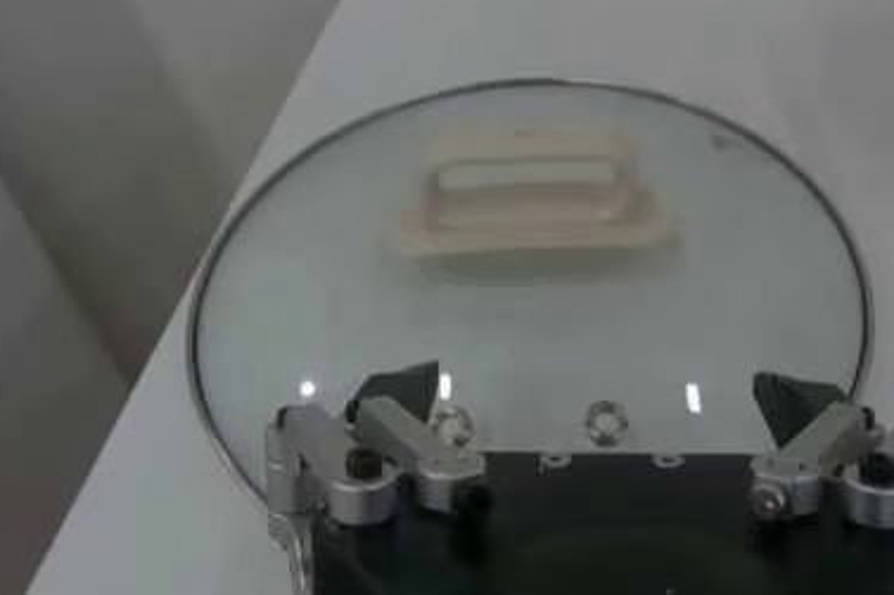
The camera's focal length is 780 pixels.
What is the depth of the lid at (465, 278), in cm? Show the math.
Physical size: about 28.1 cm
Endpoints: (196, 299), (851, 249)
Apparent size = sqrt((851 - 196)^2 + (299 - 249)^2) = 657 px
Distance from the camera = focal length * physical size / apparent size = 780 * 28.1 / 657 = 33.4 cm
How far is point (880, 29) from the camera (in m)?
0.497
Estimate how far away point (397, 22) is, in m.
0.515
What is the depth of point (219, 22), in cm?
66.6
